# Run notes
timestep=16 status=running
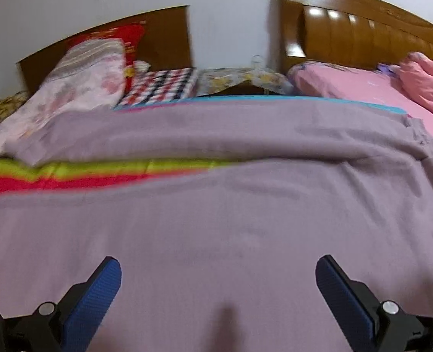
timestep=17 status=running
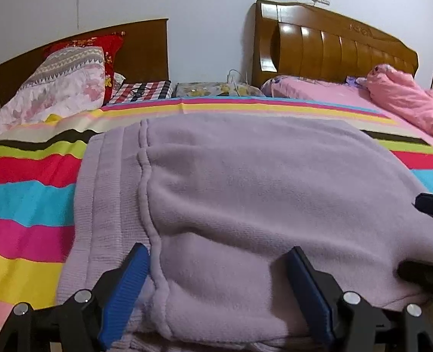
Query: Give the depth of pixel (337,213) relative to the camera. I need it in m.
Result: 0.140
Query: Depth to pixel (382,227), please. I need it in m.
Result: 0.135
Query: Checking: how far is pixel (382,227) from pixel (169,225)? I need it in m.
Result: 0.146
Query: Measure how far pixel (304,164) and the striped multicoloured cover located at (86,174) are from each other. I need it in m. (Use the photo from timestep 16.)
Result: 0.308
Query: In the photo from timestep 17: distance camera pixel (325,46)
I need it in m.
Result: 1.437
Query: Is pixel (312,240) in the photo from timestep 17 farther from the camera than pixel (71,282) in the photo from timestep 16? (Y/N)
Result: N.
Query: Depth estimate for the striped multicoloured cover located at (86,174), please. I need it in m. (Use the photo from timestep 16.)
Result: 0.314
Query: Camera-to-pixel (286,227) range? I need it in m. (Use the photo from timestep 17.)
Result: 0.131
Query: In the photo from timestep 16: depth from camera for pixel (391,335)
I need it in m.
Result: 0.044
